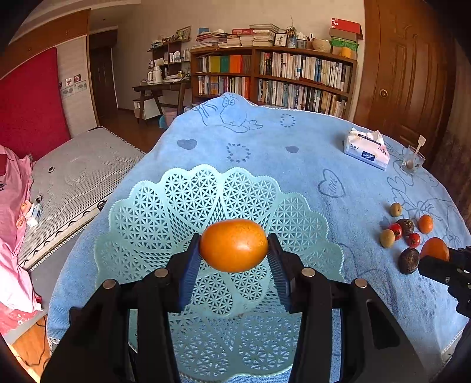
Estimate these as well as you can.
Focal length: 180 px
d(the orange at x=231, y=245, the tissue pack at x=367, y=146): 0.433 m
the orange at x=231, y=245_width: 0.042 m
